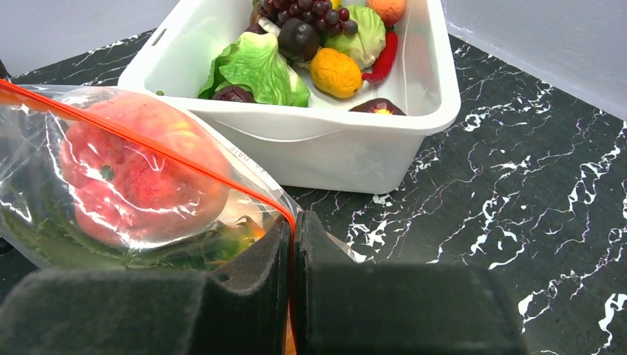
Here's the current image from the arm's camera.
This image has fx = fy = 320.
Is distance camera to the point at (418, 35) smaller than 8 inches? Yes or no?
no
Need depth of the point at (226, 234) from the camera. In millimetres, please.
150
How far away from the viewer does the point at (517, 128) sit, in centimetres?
46.4
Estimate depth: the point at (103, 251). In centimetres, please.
14.9
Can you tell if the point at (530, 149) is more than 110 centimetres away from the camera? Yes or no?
no
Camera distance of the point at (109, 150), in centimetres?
14.3
